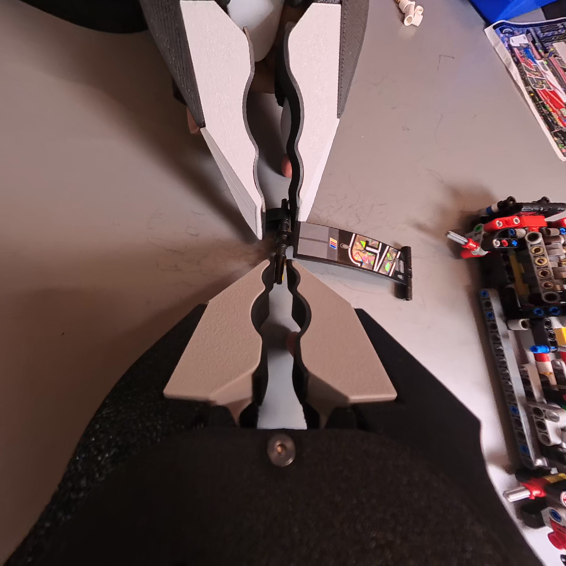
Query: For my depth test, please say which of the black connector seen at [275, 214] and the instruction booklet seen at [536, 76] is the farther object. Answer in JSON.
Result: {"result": "instruction booklet"}
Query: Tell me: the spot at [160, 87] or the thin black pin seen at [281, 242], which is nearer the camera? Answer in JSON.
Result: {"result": "thin black pin seen at [281, 242]"}
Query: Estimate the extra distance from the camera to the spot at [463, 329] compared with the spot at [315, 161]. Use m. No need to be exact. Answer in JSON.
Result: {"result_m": 0.05}
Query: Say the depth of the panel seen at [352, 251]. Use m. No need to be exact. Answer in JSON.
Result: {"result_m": 0.15}
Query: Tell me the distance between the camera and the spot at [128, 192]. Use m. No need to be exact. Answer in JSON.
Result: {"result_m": 0.15}
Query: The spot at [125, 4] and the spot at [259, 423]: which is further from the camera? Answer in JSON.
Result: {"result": "spot at [125, 4]"}
